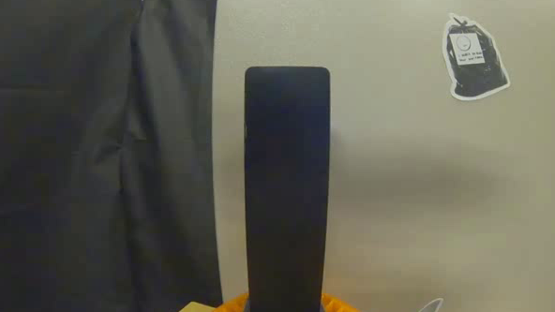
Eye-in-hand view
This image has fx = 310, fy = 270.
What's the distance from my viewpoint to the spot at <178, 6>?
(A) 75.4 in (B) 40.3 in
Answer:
(B)
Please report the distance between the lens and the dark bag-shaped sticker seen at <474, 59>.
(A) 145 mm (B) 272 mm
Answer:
(A)
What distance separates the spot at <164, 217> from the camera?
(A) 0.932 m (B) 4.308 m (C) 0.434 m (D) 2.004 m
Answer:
(A)
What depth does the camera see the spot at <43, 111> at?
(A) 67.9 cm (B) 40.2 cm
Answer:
(A)
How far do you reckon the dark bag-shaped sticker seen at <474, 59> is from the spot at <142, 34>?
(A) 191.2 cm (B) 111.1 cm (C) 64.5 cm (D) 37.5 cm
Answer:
(B)
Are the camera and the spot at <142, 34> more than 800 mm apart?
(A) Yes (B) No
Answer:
(A)
